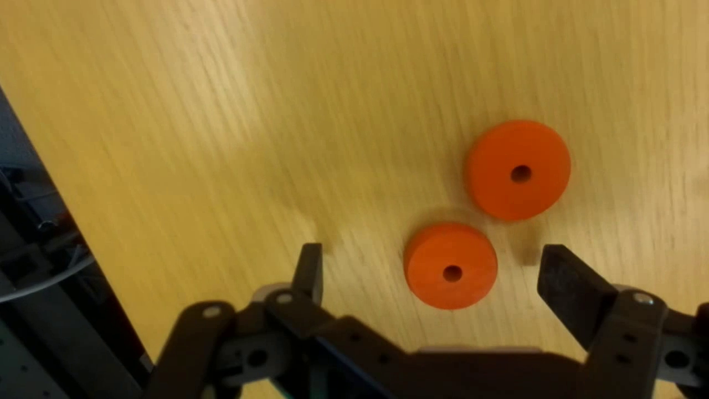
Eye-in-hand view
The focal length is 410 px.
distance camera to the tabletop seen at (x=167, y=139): 16 centimetres.
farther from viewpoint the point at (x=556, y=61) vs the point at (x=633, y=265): The point at (x=633, y=265).
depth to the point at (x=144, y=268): 18 centimetres.
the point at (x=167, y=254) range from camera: 18 centimetres.
